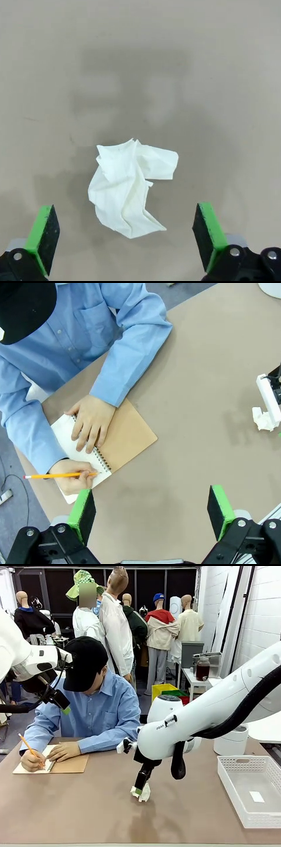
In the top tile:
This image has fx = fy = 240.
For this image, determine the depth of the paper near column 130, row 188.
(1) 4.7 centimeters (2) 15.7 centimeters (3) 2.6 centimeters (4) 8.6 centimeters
2
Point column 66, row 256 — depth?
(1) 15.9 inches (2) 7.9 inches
2
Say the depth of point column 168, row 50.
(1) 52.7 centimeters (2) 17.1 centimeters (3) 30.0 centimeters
2
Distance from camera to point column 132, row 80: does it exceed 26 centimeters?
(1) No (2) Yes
1
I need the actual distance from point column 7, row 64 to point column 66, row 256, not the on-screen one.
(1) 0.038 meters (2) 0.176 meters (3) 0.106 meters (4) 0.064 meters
2
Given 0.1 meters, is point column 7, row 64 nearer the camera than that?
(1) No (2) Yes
1
